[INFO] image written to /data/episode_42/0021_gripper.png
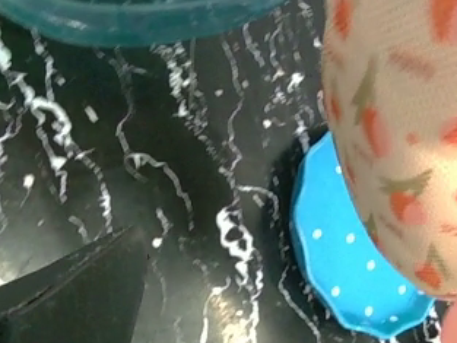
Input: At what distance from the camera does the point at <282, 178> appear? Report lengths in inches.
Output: Approx. 18.4 inches
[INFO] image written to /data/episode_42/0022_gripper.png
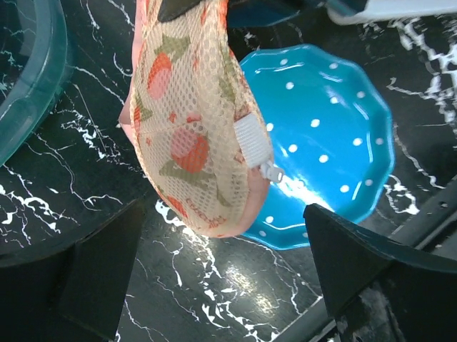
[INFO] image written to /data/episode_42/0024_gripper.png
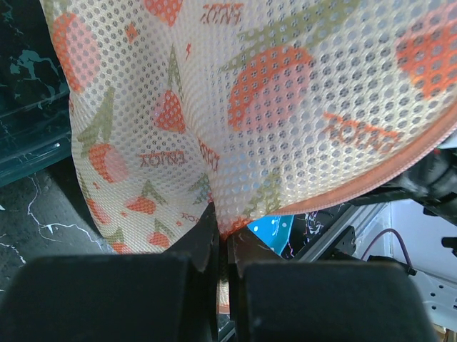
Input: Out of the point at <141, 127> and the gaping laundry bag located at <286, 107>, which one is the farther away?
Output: The point at <141, 127>
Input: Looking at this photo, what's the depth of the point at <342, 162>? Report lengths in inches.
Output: Approx. 3.6 inches
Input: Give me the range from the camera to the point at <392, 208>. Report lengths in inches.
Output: Approx. 29.9 inches
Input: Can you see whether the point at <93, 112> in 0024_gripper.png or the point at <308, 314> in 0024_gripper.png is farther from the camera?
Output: The point at <93, 112> in 0024_gripper.png
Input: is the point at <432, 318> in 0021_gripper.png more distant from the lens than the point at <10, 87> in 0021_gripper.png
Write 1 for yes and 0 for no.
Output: 1
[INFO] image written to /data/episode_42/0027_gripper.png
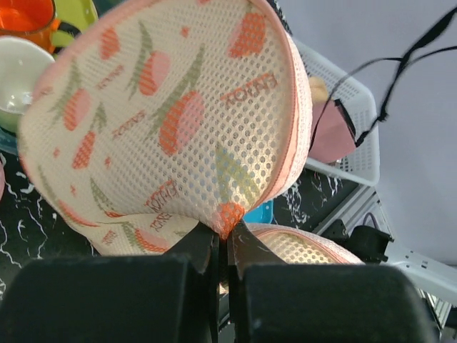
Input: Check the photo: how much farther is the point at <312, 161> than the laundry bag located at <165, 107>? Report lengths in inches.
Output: Approx. 16.6 inches
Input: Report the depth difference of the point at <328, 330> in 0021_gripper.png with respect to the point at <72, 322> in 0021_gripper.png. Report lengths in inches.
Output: Approx. 14.1 inches
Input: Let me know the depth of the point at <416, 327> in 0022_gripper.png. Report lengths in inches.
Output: Approx. 2.6 inches
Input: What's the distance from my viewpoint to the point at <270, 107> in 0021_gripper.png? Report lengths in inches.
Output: Approx. 18.7 inches
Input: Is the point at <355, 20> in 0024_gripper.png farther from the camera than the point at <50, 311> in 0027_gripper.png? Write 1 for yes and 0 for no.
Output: 1
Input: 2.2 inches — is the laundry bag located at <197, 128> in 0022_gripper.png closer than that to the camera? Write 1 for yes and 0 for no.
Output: 0
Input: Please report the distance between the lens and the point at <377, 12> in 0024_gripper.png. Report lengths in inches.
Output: Approx. 2.9 inches
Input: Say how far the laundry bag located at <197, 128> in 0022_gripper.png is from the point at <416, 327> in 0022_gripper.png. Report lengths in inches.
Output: Approx. 3.9 inches
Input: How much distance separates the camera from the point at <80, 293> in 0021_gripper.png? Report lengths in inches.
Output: Approx. 4.5 inches
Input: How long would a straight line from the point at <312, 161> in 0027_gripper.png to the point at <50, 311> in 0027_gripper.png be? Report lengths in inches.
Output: Approx. 21.5 inches
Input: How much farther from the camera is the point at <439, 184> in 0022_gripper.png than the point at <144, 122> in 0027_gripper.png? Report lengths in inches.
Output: 6.6 inches
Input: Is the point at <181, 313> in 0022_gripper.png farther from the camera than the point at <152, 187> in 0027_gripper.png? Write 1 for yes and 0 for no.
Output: 1
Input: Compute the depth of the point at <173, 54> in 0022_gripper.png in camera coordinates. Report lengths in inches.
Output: Approx. 4.8 inches
